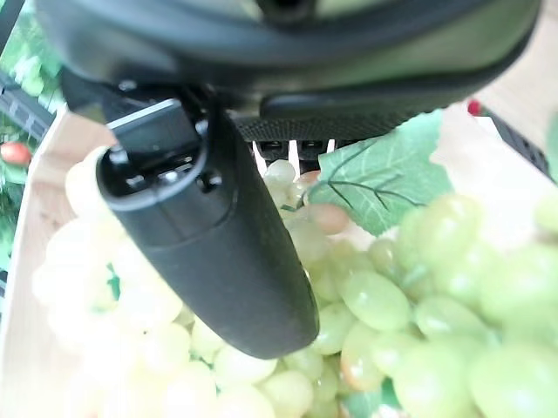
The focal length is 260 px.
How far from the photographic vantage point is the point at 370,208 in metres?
0.124

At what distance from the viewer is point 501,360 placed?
0.076 meters

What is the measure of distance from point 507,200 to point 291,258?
0.156 meters

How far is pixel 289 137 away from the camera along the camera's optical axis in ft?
0.304

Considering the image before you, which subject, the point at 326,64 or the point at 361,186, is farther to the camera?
the point at 361,186

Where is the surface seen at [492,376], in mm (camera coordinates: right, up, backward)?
(63, -47, -75)

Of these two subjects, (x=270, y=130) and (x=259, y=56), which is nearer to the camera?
(x=259, y=56)

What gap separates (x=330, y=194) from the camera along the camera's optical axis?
0.400 feet

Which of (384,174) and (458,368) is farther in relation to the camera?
(384,174)

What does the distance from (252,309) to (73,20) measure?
0.067 m

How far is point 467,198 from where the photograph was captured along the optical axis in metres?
0.112

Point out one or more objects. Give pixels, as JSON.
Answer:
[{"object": "grapes", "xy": [392, 305]}]

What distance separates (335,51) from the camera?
0.139 ft

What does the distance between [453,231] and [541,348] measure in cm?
4.5

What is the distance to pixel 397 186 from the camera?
121 mm

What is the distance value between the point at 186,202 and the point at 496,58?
6.1 cm

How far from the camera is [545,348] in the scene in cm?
7.1

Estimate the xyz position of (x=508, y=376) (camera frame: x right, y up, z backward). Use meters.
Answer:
(0.064, -0.045, -0.072)
